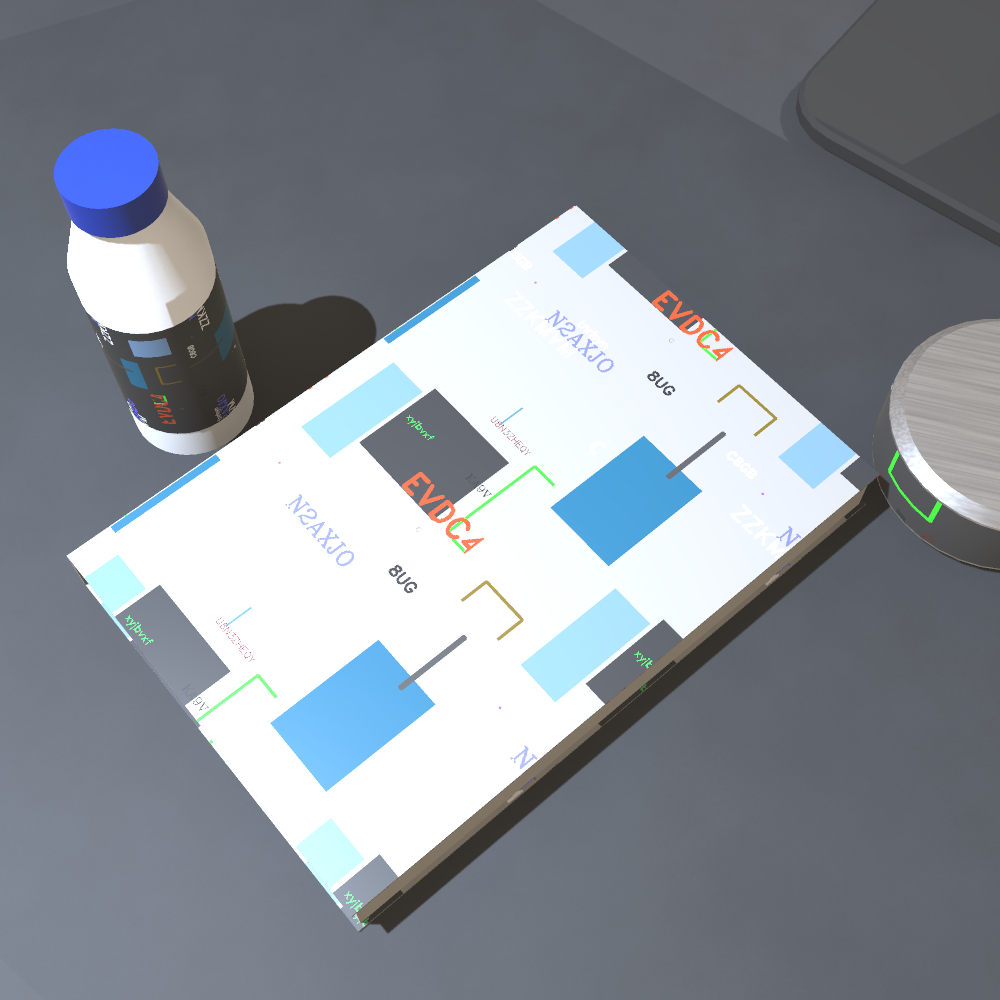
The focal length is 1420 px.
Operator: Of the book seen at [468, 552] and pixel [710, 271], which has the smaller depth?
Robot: The book seen at [468, 552]
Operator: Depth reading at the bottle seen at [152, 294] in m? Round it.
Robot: 0.43 metres
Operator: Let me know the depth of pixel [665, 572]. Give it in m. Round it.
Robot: 0.46 metres
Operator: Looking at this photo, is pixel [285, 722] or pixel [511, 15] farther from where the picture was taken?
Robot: Pixel [511, 15]
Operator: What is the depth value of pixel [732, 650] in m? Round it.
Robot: 0.47 metres
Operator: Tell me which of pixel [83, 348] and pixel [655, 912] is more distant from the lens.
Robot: Pixel [83, 348]
